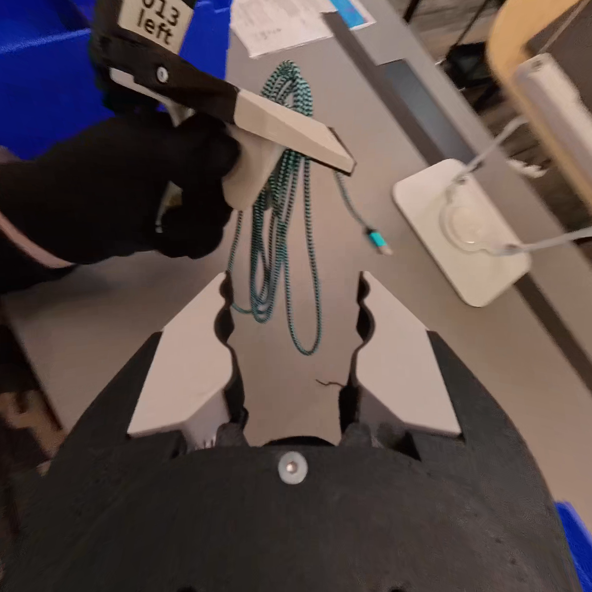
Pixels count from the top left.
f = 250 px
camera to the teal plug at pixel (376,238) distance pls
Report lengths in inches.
14.0

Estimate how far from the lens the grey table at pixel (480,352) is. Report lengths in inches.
13.7

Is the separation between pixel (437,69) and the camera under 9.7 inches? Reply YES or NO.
NO

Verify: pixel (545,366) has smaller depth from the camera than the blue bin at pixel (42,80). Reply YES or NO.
NO

